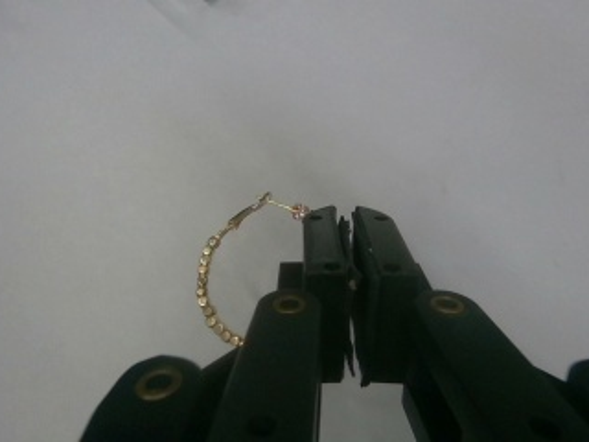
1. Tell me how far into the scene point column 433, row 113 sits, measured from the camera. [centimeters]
Maybe 20.3 cm.
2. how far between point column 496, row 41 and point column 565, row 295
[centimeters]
Around 14.6 cm, point to point.
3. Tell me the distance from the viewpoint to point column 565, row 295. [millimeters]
Roughly 167 mm from the viewpoint.
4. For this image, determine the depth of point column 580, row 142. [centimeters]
It's 19.8 cm away.
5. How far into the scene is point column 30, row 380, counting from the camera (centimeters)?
Approximately 15.2 cm.
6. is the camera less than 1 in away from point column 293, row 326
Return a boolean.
False
